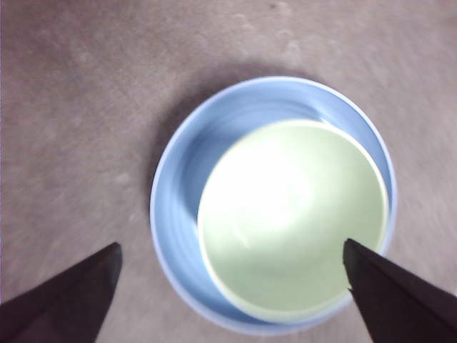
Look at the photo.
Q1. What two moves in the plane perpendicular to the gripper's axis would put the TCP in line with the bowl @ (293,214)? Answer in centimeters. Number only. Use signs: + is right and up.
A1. (+5.0, -6.1)

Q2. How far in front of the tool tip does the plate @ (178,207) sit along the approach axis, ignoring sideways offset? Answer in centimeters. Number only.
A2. 11.7

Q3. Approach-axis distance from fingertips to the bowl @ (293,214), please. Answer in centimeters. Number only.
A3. 14.3

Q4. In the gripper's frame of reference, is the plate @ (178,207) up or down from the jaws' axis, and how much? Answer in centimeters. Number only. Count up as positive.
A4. -4.1

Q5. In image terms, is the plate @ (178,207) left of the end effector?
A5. Yes.

